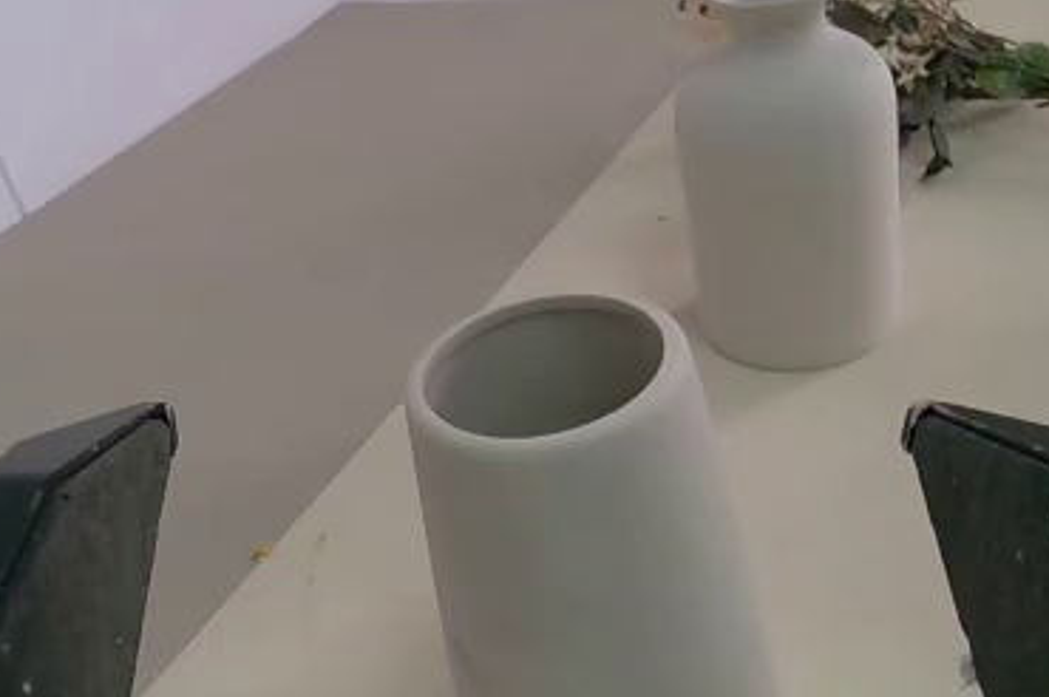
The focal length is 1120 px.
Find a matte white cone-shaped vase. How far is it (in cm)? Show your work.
Pixel: (610, 664)
Edges: (446, 640), (746, 591)
Apparent span = √((746 − 446)² + (640 − 591)²) = 304 px
Physical span ≈ 6.7 cm
Depth = focal length × physical span ÷ apparent span = 1120 × 6.7 ÷ 304 = 24.7 cm
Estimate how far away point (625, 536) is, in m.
0.219
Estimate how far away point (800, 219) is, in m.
0.391
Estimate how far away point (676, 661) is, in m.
0.236
